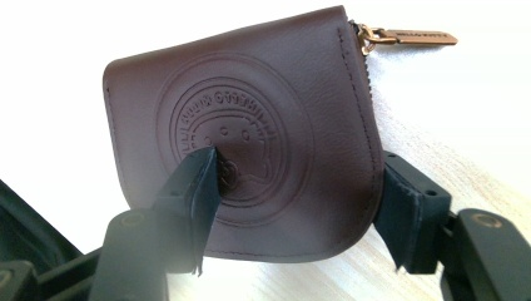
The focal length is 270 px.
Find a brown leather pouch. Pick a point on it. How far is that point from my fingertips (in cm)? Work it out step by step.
Where the fingertips would meet: pixel (286, 166), depth ≈ 11.2 cm
Brown leather pouch: pixel (254, 90), depth ≈ 9.4 cm
Ahead = object depth - fingertip depth = 9.4 - 11.2 = -1.8 cm
Right of the fingertips ≈ -1.2 cm
Down from the fingertips ≈ -2.7 cm
Straight-line distance = sqrt(ahead^2 + right^2 + down^2) = sqrt((-1.8)^2 + (-1.2)^2 + (-2.7)^2) = 3.5 cm
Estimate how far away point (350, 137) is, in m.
0.091
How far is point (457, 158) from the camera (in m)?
0.107
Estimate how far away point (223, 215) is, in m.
0.109
